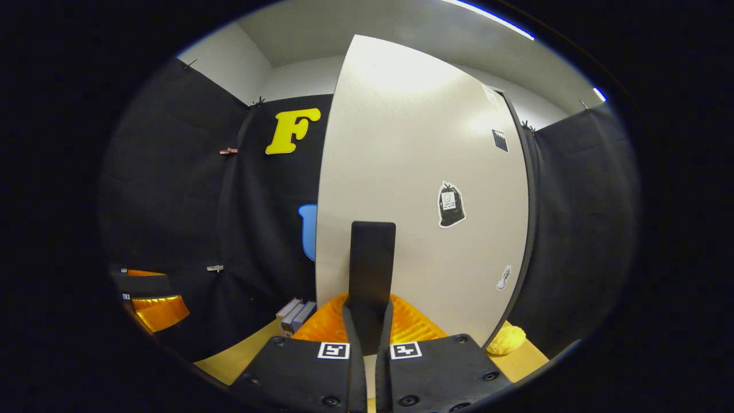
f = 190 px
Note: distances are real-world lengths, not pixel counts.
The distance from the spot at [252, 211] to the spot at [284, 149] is 15 in.
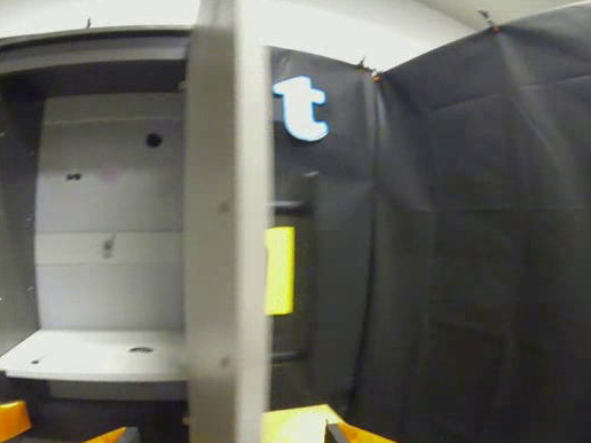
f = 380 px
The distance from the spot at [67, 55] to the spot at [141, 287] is 22 in.
